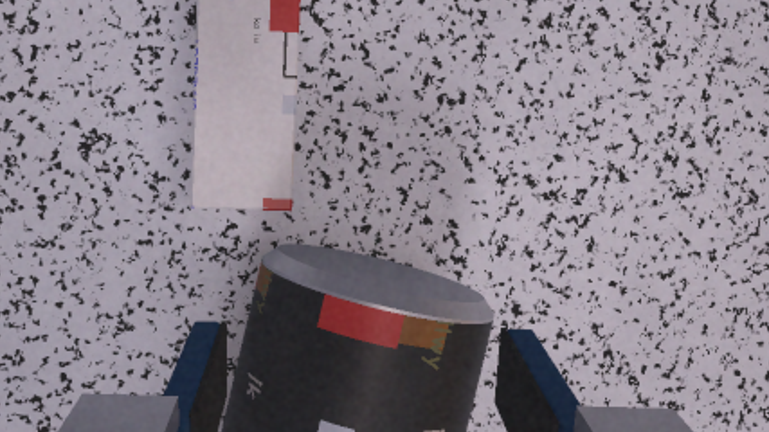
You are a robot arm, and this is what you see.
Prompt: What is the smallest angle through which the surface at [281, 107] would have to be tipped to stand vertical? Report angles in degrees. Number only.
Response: 90

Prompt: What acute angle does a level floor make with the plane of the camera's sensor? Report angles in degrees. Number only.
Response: 15

